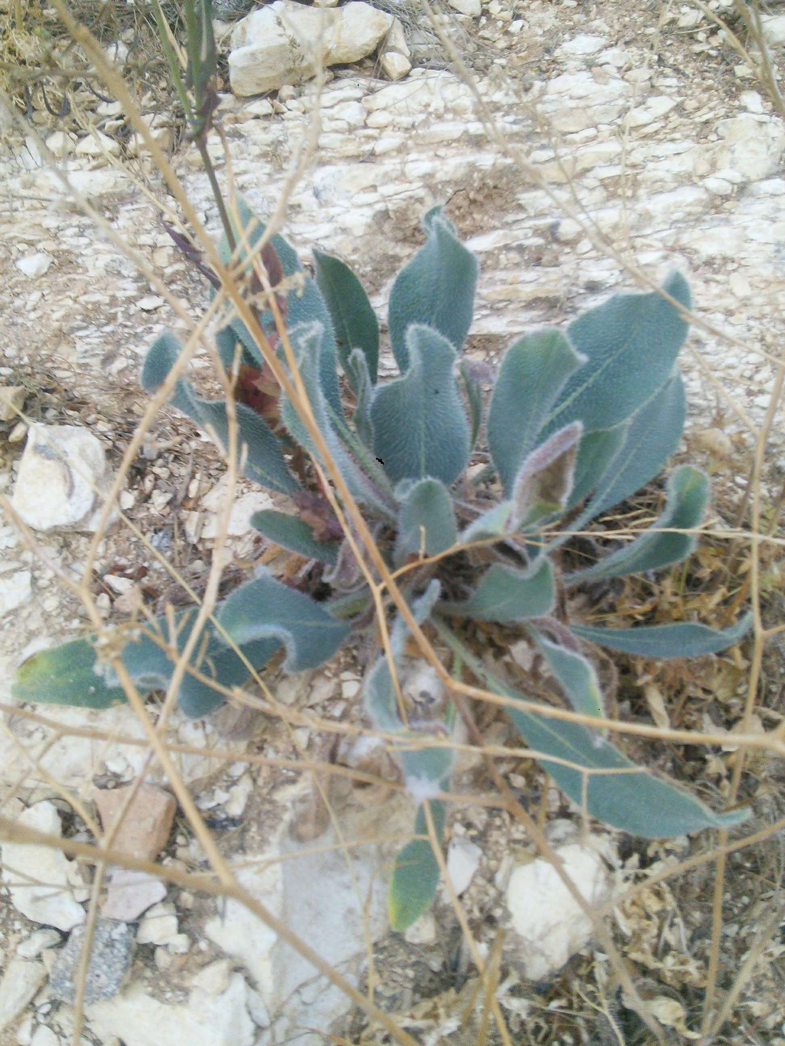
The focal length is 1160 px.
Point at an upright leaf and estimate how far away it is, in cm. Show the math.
Pixel: (296, 299)
Endpoints: (235, 201), (340, 419)
Span in pixels = sqrt((340 - 235)^2 + (419 - 201)^2) = 242 px
True span ≈ 11.3 cm
Depth = focal length * true span / span in pixels = 1160 * 11.3 / 242 = 54.2 cm
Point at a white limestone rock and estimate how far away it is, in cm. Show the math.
Pixel: (553, 909)
Endpoints: (526, 975), (580, 843)
Span in pixels = sqrt((580 - 526)^2 + (975 - 843)^2) = 143 px
True span ≈ 6.3 cm
Depth = focal length * true span / span in pixels = 1160 * 6.3 / 143 = 51.1 cm
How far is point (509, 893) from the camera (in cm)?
51.2
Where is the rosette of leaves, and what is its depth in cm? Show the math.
Pixel: (439, 520)
Endpoints: (224, 243), (679, 834)
Span in pixels = sqrt((679 - 224)^2 + (834 - 243)^2) = 746 px
True span ≈ 32.5 cm
Depth = focal length * true span / span in pixels = 1160 * 32.5 / 746 = 50.5 cm
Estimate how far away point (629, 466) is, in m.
0.53
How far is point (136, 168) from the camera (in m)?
0.70
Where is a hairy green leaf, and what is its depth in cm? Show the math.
Pixel: (602, 787)
Endpoints: (462, 655), (730, 826)
Span in pixels = sqrt((730 - 462)^2 + (826 - 655)^2) = 318 px
True span ≈ 12.8 cm
Depth = focal length * true span / span in pixels = 1160 * 12.8 / 318 = 46.7 cm
